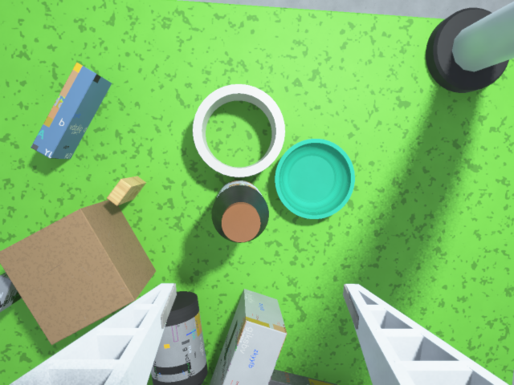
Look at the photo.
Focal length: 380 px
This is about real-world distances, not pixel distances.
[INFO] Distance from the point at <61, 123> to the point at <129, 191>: 94 mm
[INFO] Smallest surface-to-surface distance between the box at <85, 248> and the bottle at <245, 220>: 98 mm
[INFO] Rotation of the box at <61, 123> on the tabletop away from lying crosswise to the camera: 60 deg
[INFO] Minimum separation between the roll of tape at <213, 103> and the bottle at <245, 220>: 5 mm
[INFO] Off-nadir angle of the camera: 6 deg
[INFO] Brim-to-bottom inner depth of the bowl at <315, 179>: 19 mm
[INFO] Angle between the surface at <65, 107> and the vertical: 90 deg
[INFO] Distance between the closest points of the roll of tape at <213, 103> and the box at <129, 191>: 72 mm
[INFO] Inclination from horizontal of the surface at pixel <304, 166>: 0 deg
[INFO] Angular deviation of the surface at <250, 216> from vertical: 90 deg
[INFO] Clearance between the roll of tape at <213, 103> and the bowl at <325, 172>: 7 mm
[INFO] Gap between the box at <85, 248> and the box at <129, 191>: 14 mm
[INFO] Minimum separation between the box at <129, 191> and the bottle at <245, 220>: 82 mm
